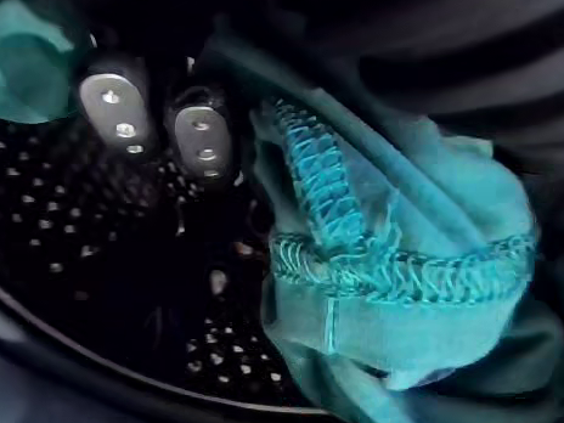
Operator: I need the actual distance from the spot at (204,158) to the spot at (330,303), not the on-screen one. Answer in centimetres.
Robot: About 5.3 centimetres.
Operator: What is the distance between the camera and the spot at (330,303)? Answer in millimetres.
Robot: About 91 millimetres.
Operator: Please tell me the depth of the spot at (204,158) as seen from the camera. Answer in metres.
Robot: About 0.106 metres.
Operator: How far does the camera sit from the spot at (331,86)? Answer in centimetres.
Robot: About 9.1 centimetres.
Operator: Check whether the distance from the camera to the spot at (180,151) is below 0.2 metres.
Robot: Yes.
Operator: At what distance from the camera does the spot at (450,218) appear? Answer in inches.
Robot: About 3.6 inches.
